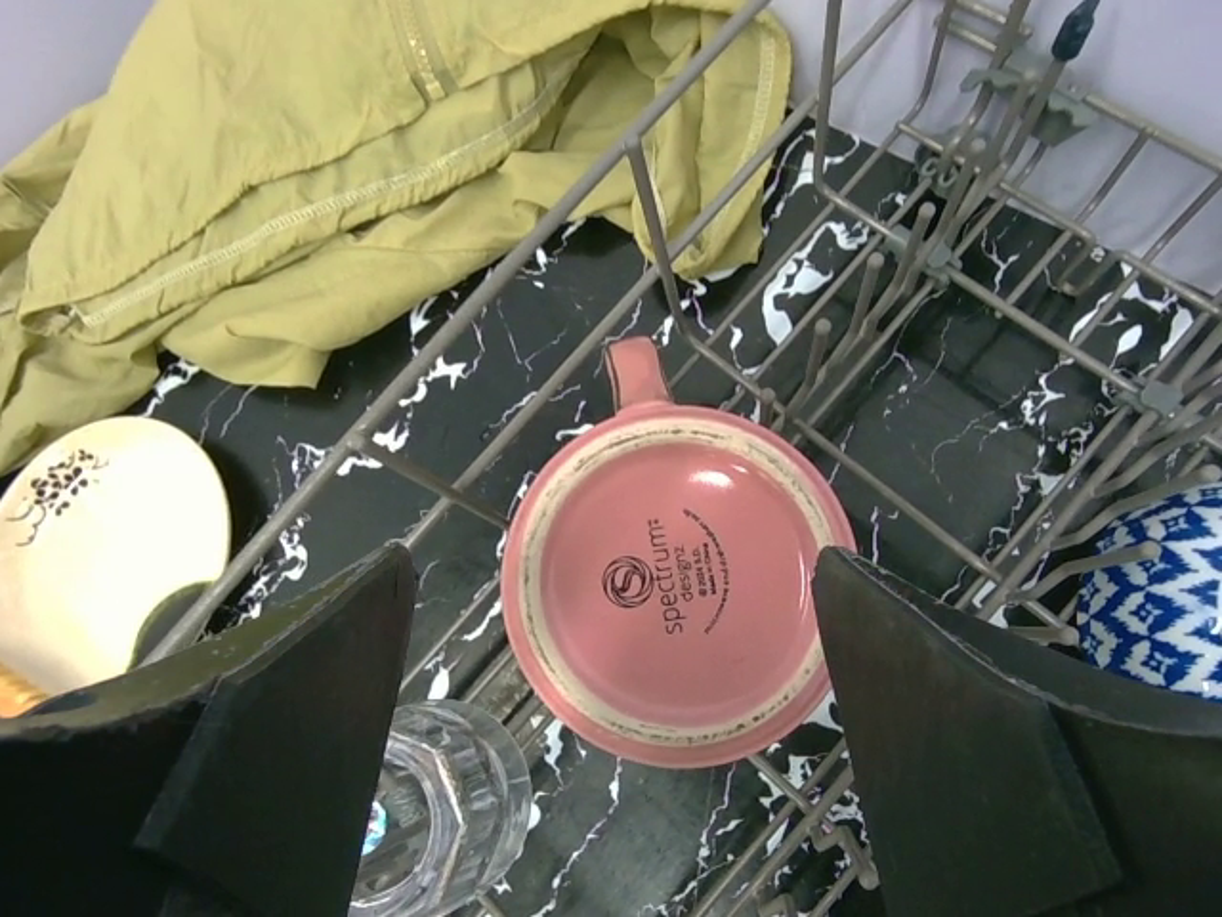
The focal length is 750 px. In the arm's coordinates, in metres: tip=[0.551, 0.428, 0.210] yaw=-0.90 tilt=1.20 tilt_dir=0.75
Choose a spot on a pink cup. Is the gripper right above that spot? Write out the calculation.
Pink cup: at (669, 535)
Going straight down, the gripper lands at: (636, 588)
Gap right in the picture ≈ 0.009 m
Gap up in the picture ≈ 0.012 m
Picture right, in the arm's axes = (cos(yaw), sin(yaw)) = (cos(-0.90), sin(-0.90)) = (0.622, -0.783)
Picture up, in the arm's axes = (-sin(yaw), cos(yaw)) = (0.783, 0.622)
Move = gap right × picture right + gap up × picture up = 0.009 × (0.622, -0.783) + 0.012 × (0.783, 0.622) = (0.015, 0.000) m
New position = tip + move = (0.551, 0.428) + (0.015, 0.000) = (0.566, 0.428) m
Distance to move = √(0.015² + 0.000²) = 0.015 m
Lined up (within 0.02 m)? 0.015 < 0.02, so yes
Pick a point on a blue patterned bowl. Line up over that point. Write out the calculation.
Blue patterned bowl: at (1148, 616)
Going straight down, the gripper lands at: (636, 588)
Gap right in the picture ≈ 0.145 m
Gap up in the picture ≈ -0.002 m
Picture right, in the arm's axes = (cos(yaw), sin(yaw)) = (cos(-0.90), sin(-0.90)) = (0.622, -0.783)
Picture up, in the arm's axes = (-sin(yaw), cos(yaw)) = (0.783, 0.622)
Move = gap right × picture right + gap up × picture up = 0.145 × (0.622, -0.783) + (-0.002) × (0.783, 0.622) = (0.089, -0.115) m
New position = tip + move = (0.551, 0.428) + (0.089, -0.115) = (0.640, 0.313) m
Distance to move = √(0.089² + (-0.115)²) = 0.145 m
Lined up already (within 0.02 m)? 0.145 ≥ 0.02, so no
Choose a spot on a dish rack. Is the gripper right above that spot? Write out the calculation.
Dish rack: at (1159, 430)
Going straight down, the gripper lands at: (636, 588)
Gap right in the picture ≈ 0.165 m
Gap up in the picture ≈ 0.061 m
Picture right, in the arm's axes = (cos(yaw), sin(yaw)) = (cos(-0.90), sin(-0.90)) = (0.622, -0.783)
Picture up, in the arm's axes = (-sin(yaw), cos(yaw)) = (0.783, 0.622)
Move = gap right × picture right + gap up × picture up = 0.165 × (0.622, -0.783) + 0.061 × (0.783, 0.622) = (0.150, -0.091) m
New position = tip + move = (0.551, 0.428) + (0.150, -0.091) = (0.701, 0.337) m
Distance to move = √(0.150² + (-0.091)²) = 0.175 m
Lined up (within 0.02 m)? 0.175 ≥ 0.02, so no
